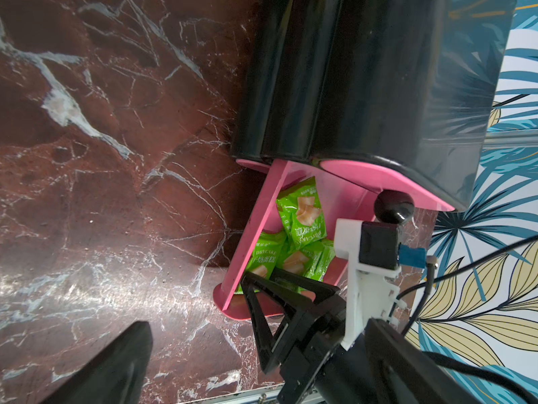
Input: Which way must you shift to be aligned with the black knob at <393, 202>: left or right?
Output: right
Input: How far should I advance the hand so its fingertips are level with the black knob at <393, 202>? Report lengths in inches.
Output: 4
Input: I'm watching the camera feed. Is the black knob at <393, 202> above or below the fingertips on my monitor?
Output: above
